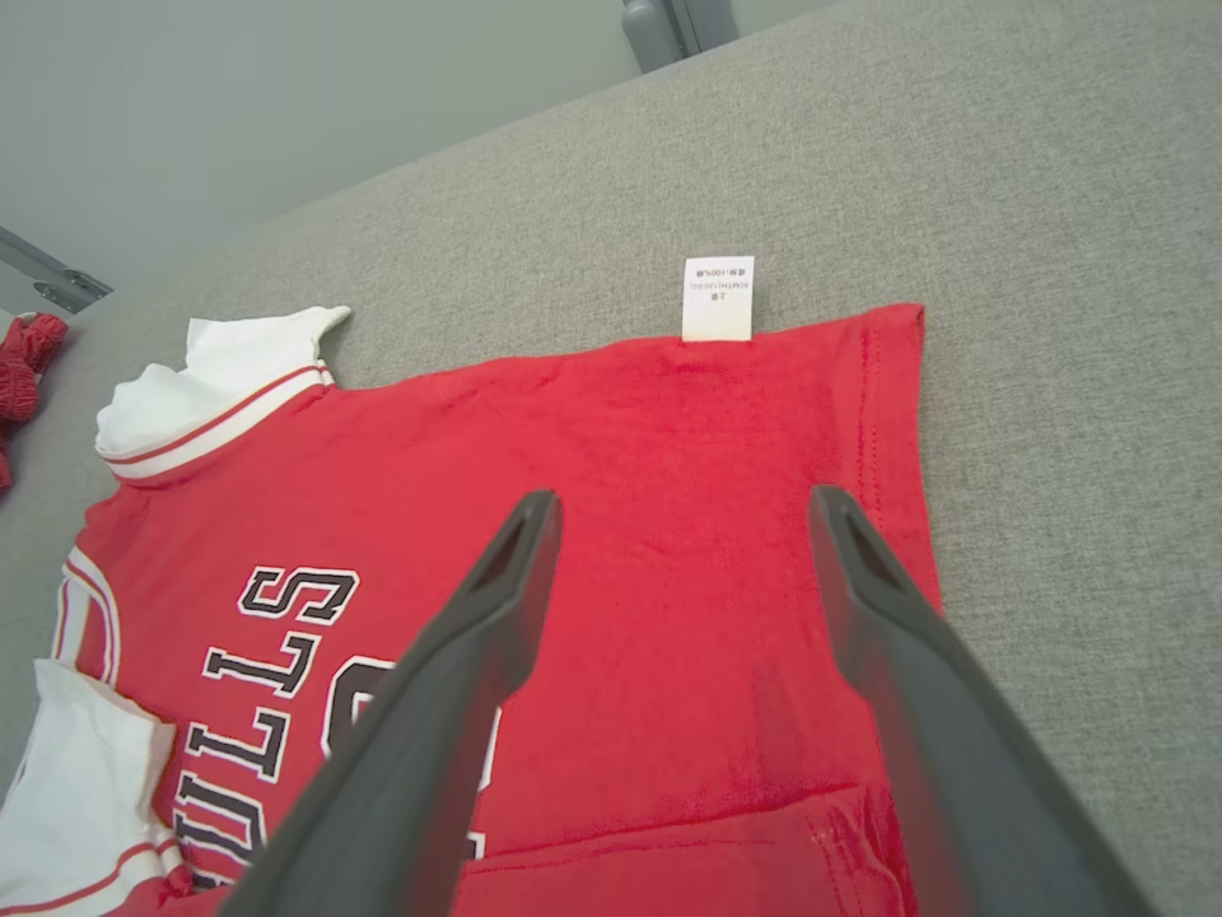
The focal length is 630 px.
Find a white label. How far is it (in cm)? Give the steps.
Pixel: (716, 275)
Edges: (717, 257), (717, 339)
Span in pixels = 339 - 257 = 82 px
True span ≈ 3.0 cm
Depth = focal length · true span / span in pixels = 630 · 3.0 / 82 = 23.0 cm
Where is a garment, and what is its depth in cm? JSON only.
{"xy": [285, 536], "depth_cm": 28.5}
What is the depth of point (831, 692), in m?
0.181
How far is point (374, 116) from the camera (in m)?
0.753
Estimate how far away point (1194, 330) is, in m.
0.188
